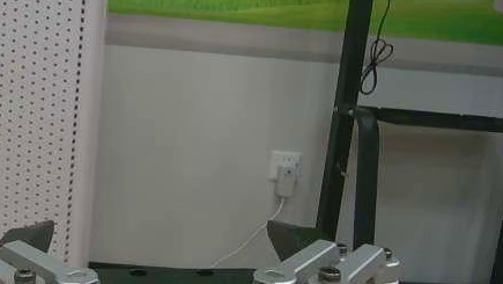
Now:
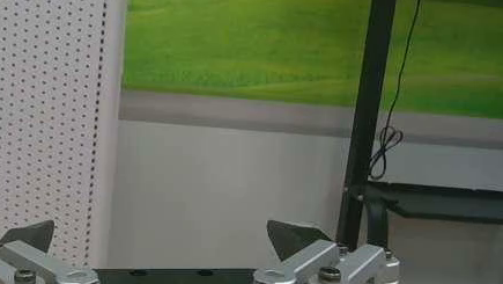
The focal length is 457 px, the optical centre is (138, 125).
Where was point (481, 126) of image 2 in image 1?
[469, 52]
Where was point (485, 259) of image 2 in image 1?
[471, 186]
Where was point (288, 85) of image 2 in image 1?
[278, 9]
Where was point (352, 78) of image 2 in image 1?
[341, 2]
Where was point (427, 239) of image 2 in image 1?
[415, 167]
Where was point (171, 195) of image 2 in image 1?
[160, 123]
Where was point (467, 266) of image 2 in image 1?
[454, 193]
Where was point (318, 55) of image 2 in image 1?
out of view
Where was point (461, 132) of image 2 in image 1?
[449, 58]
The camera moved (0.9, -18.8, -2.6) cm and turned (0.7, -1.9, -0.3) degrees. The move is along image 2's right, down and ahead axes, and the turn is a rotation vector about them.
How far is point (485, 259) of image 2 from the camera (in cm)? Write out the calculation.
In image 1: (471, 186)
Lens distortion: small
Without the rotation = (471, 186) rotated by (-0.7, 1.9, 0.3) degrees = (495, 195)
Shift in y = 195 - 259 = -64 px
Pixels from centre = 195 - 125 = 70 px
Depth = (focal length · move down - pixels from centre · move ahead) / shift = (457 · (-18.8) - 70 · (-2.6)) / (-64) = (-8591.6 - (-182)) / (-64) = -8409.6 / (-64) = 131.4 cm
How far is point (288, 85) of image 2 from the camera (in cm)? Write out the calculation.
In image 1: (278, 9)
Lens distortion: small
Without the rotation = (278, 9) rotated by (-0.7, 1.9, 0.3) degrees = (295, 14)
Shift in y = 14 - 85 = -71 px
Pixels from centre = 14 - 125 = -111 px
Depth = (focal length · move down - pixels from centre · move ahead) / shift = (457 · (-18.8) - (-111) · (-2.6)) / (-71) = (-8591.6 - 288.6) / (-71) = -8880.2 / (-71) = 125.1 cm
